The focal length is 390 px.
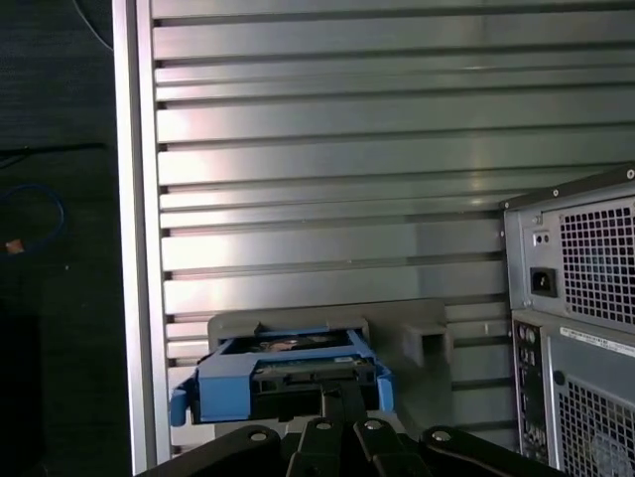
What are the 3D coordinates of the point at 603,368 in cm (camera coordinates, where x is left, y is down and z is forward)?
(-18.4, 8.0, 24.9)

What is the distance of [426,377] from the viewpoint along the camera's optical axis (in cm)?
35.9

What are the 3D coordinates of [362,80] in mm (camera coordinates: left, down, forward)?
(-43, -154, 372)

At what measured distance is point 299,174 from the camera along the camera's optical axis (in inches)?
14.48

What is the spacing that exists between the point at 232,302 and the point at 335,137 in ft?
0.59

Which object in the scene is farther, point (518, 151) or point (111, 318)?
point (111, 318)

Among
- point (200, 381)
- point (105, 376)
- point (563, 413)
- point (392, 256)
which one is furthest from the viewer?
point (105, 376)

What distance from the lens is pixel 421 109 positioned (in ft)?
1.23

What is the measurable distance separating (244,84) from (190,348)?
25.0 cm

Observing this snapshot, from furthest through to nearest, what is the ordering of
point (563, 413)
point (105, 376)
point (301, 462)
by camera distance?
point (105, 376)
point (563, 413)
point (301, 462)

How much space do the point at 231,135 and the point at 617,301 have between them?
0.33 metres

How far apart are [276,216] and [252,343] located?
11.9cm

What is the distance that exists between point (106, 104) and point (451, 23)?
114.5 centimetres

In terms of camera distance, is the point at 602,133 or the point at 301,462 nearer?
the point at 301,462

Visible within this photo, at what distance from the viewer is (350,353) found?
0.25 m

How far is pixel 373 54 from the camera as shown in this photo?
0.37 m

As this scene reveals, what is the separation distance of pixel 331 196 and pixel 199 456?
0.29 metres

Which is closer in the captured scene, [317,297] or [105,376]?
[317,297]

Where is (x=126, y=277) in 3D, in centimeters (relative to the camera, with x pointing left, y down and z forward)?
(17.6, 3.1, 35.9)

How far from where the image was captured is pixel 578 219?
0.945 ft

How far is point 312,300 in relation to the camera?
0.36 m

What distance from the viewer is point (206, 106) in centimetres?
36.8

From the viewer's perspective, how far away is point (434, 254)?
36.9cm
